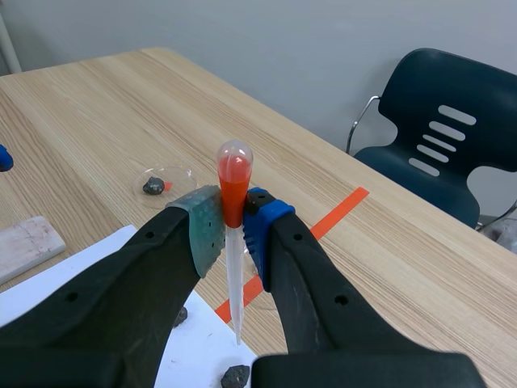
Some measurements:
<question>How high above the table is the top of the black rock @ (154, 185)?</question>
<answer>0.7 inches</answer>
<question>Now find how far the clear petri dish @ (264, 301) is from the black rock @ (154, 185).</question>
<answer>8.8 inches</answer>
